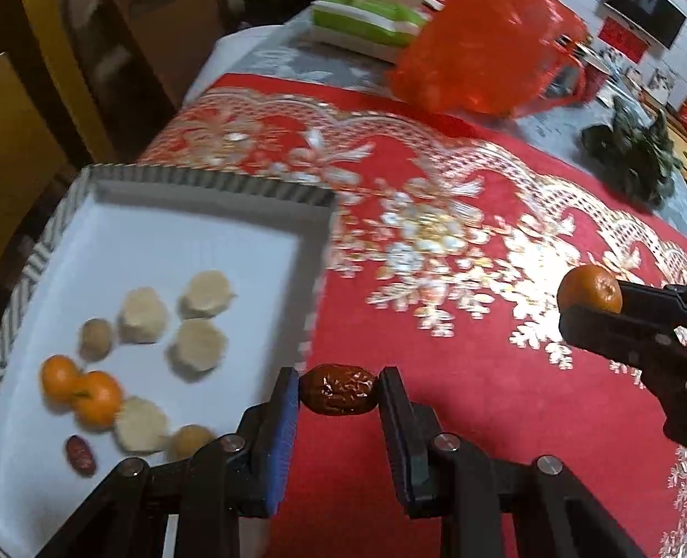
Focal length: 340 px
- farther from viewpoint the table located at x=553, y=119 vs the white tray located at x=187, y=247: The table.
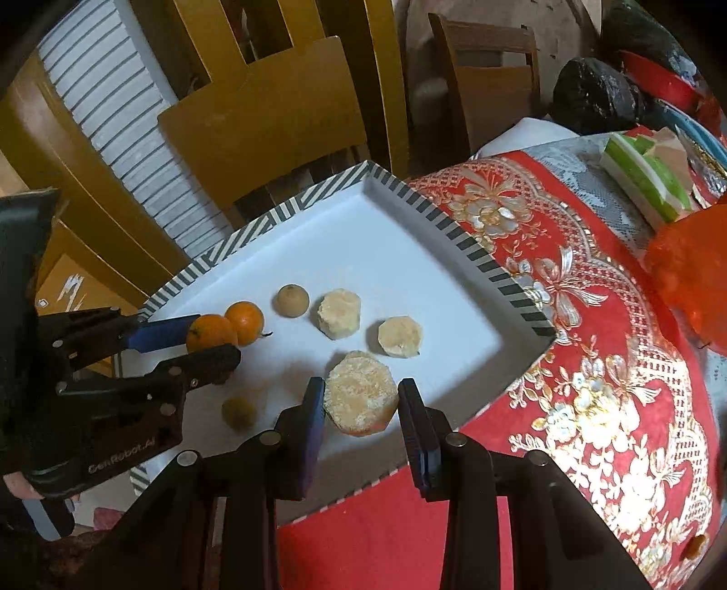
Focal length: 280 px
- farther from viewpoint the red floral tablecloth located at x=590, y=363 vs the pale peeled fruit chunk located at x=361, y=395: The red floral tablecloth.
